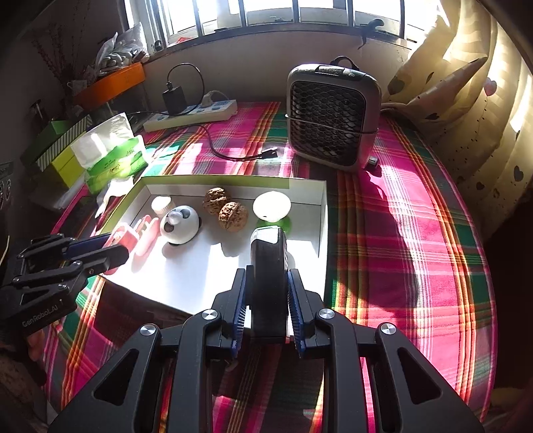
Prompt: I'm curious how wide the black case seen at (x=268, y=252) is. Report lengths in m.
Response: 0.018 m

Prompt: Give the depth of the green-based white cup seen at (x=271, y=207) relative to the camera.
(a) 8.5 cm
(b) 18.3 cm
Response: b

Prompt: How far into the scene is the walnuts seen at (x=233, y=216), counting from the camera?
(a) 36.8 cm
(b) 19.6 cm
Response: b

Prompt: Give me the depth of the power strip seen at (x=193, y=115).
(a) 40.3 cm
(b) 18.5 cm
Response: a

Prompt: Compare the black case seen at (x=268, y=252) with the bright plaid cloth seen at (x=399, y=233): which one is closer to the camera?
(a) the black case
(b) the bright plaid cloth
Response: a

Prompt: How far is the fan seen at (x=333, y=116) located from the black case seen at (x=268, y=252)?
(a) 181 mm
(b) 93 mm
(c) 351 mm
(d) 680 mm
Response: a

